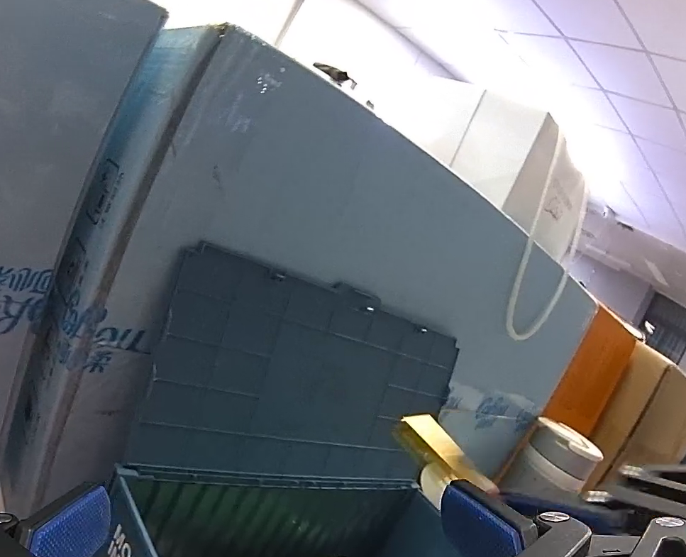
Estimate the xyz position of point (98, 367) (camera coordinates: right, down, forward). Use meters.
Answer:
(-0.100, 0.035, 0.200)

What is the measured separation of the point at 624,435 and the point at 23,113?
0.733 meters

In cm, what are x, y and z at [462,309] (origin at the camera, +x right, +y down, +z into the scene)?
(7.8, 1.8, 33.9)

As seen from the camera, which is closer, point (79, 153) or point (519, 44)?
point (79, 153)

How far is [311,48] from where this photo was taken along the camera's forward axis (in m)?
3.822

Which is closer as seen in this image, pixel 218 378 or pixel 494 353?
pixel 218 378

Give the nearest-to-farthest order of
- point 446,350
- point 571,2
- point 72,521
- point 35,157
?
point 72,521 < point 35,157 < point 446,350 < point 571,2

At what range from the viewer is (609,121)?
141.22 inches

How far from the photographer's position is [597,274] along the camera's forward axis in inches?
228.60

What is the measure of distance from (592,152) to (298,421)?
4.932 meters

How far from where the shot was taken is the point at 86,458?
0.691 feet

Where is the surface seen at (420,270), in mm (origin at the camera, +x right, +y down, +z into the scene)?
(44, -5, 299)

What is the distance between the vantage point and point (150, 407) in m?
0.201

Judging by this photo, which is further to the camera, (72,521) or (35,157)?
(35,157)

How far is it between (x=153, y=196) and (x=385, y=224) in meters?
0.120

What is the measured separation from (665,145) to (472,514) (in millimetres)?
4127

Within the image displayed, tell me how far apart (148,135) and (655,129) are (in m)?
3.956

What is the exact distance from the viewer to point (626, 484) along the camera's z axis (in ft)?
0.680

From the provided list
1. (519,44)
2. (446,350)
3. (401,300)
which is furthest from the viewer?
(519,44)

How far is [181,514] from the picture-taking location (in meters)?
0.220

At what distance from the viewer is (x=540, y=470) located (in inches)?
18.60

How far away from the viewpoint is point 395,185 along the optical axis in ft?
0.861

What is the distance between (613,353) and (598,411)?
0.286 ft
